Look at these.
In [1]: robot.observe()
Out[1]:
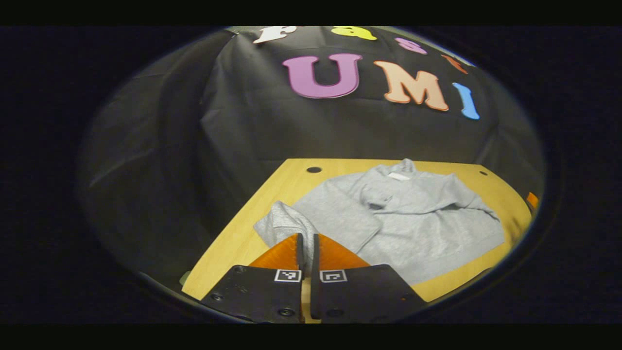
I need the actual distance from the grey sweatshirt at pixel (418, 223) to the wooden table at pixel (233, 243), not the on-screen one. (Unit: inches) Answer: That's roughly 14.0 inches.
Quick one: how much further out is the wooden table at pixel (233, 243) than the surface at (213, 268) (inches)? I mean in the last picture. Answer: It's 2.4 inches deeper.
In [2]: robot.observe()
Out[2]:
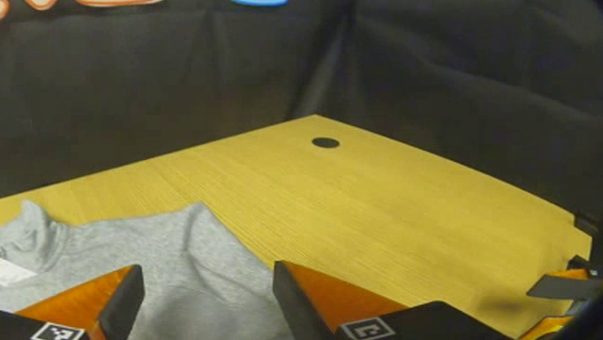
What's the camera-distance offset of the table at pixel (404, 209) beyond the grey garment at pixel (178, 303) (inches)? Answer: I'd say 6.4 inches.
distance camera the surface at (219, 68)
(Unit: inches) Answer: Estimated at 19.6 inches.
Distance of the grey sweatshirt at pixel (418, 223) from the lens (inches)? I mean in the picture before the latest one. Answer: The camera is 9.5 inches from the grey sweatshirt at pixel (418, 223).
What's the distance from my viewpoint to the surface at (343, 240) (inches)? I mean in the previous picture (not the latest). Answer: Roughly 9.0 inches from the viewpoint.
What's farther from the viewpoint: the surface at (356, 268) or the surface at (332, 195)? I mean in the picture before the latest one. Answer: The surface at (332, 195) is further.
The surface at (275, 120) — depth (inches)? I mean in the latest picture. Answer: Close to 24.5 inches.
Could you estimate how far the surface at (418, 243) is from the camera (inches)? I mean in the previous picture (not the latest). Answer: 7.7 inches from the camera.
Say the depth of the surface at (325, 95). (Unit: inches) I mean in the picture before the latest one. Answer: 19.4 inches from the camera.
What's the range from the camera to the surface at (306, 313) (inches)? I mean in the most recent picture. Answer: 3.9 inches from the camera.
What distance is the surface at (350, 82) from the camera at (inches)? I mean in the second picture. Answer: Its depth is about 29.8 inches.
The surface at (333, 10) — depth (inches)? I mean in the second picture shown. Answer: It's roughly 25.7 inches from the lens.
